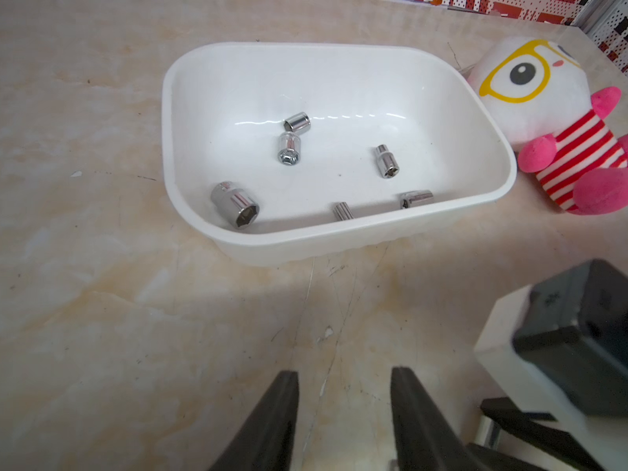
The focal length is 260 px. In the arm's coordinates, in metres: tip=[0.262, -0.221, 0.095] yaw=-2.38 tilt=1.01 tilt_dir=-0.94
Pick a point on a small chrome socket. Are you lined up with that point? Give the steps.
Small chrome socket: at (233, 201)
Going straight down, the gripper lands at: (315, 388)
Error right in the image ≈ -0.068 m
Error up in the image ≈ 0.110 m
Image right, in the arm's axes = (cos(yaw), sin(yaw)) = (cos(-2.38), sin(-2.38)) = (-0.724, -0.690)
Image up, in the arm's axes = (-sin(yaw), cos(yaw)) = (0.690, -0.724)
Move = error right · image right + error up · image up = -0.068 · (-0.724, -0.690) + 0.110 · (0.690, -0.724) = (0.125, -0.033) m
Goal = tip + move = (0.262, -0.221) + (0.125, -0.033) = (0.387, -0.254) m
Distance to move = √(0.125² + (-0.033)²) = 0.129 m
Lined up (within 0.02 m)? 0.129 ≥ 0.02, so no
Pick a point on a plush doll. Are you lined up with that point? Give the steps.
Plush doll: at (529, 82)
Going straight down, the gripper lands at: (315, 388)
Error right in the image ≈ 0.184 m
Error up in the image ≈ 0.236 m
Image right, in the arm's axes = (cos(yaw), sin(yaw)) = (cos(-2.38), sin(-2.38)) = (-0.724, -0.690)
Image up, in the arm's axes = (-sin(yaw), cos(yaw)) = (0.690, -0.724)
Move = error right · image right + error up · image up = 0.184 · (-0.724, -0.690) + 0.236 · (0.690, -0.724) = (0.030, -0.298) m
Goal = tip + move = (0.262, -0.221) + (0.030, -0.298) = (0.292, -0.519) m
Distance to move = √(0.030² + (-0.298)²) = 0.300 m
Lined up (within 0.02 m)? 0.300 ≥ 0.02, so no
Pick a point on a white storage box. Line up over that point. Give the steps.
White storage box: at (375, 95)
Going straight down, the gripper lands at: (315, 388)
Error right in the image ≈ 0.046 m
Error up in the image ≈ 0.247 m
Image right, in the arm's axes = (cos(yaw), sin(yaw)) = (cos(-2.38), sin(-2.38)) = (-0.724, -0.690)
Image up, in the arm's axes = (-sin(yaw), cos(yaw)) = (0.690, -0.724)
Move = error right · image right + error up · image up = 0.046 · (-0.724, -0.690) + 0.247 · (0.690, -0.724) = (0.137, -0.211) m
Goal = tip + move = (0.262, -0.221) + (0.137, -0.211) = (0.399, -0.432) m
Distance to move = √(0.137² + (-0.211)²) = 0.252 m
Lined up to begin with (within 0.02 m)? 0.252 ≥ 0.02, so no
